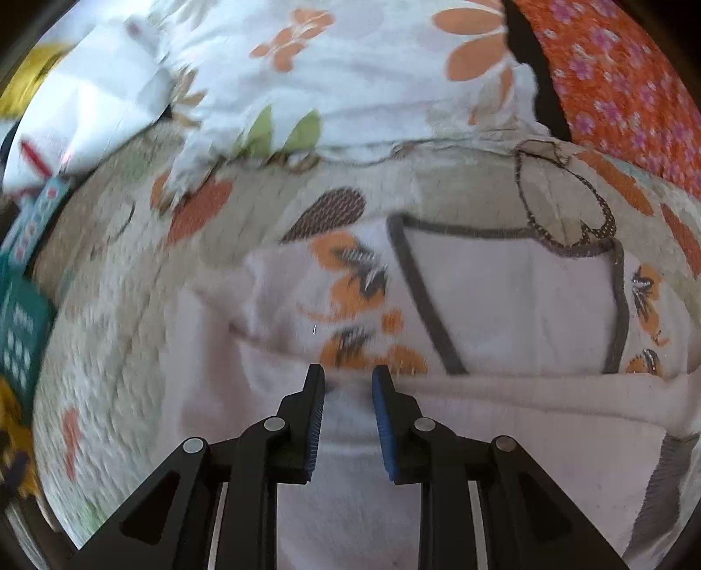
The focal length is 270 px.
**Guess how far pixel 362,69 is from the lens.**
15.7cm

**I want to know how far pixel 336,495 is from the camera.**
11.9cm

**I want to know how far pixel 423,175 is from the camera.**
19.8cm

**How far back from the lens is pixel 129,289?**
22.5cm

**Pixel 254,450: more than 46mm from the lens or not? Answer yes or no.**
yes

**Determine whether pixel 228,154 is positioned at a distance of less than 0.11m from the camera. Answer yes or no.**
no

